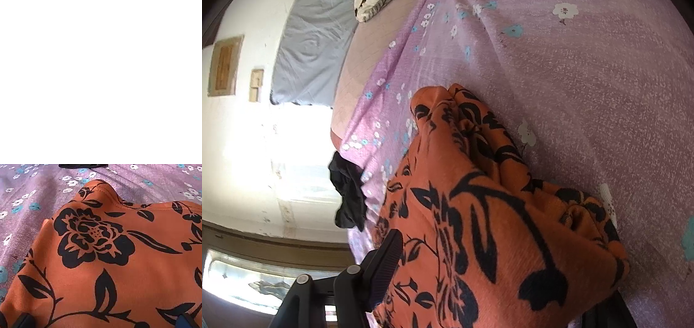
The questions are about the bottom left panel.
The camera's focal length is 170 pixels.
Input: Of the spot at pixel (x=18, y=169) and the orange garment located at (x=132, y=284), which sits deeper in the scene?
Output: spot at pixel (x=18, y=169)
Input: How far away from the viewer does the spot at pixel (x=155, y=243) sit? Answer in inches.
Output: 5.7
Input: depth of the spot at pixel (x=88, y=282)
Answer in inches.
Output: 4.5
Input: Depth of the spot at pixel (x=8, y=188) from the viewer? Answer in inches.
Output: 13.3
Input: Find the distance between the spot at pixel (x=19, y=313) and the camera. Answer in inches.
Output: 4.1
